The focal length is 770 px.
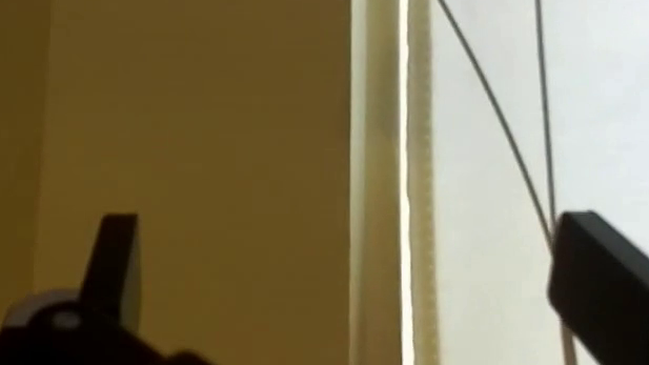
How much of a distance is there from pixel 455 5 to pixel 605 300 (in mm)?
115

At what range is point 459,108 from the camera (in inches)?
9.31

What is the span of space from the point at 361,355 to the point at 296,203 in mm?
52

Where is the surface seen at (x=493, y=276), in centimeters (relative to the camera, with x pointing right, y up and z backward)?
(4.7, -2.6, -23.2)

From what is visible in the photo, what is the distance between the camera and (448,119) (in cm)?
23.8

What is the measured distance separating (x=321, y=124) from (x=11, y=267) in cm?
18.2

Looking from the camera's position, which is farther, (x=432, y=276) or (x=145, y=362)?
(x=432, y=276)

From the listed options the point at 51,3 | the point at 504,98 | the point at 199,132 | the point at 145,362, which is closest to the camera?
the point at 145,362

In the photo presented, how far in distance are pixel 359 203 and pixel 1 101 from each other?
211mm

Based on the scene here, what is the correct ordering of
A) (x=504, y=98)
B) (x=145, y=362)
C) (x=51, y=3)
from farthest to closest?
(x=51, y=3)
(x=504, y=98)
(x=145, y=362)

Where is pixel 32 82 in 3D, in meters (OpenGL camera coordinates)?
(-0.139, 0.047, -0.350)

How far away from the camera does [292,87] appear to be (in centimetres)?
26.0

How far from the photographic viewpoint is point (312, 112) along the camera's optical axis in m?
0.255

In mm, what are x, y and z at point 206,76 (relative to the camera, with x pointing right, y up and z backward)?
(-43, 39, -277)

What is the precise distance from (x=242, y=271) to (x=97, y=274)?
0.453 feet

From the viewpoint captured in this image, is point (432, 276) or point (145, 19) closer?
point (432, 276)

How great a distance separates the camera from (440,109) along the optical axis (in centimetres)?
23.9

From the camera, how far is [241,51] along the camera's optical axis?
27.1 centimetres

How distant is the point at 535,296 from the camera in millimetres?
228

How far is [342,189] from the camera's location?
24.9cm

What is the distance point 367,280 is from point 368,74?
65 millimetres

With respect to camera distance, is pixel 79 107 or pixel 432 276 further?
pixel 79 107

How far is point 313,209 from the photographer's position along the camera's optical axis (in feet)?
0.830
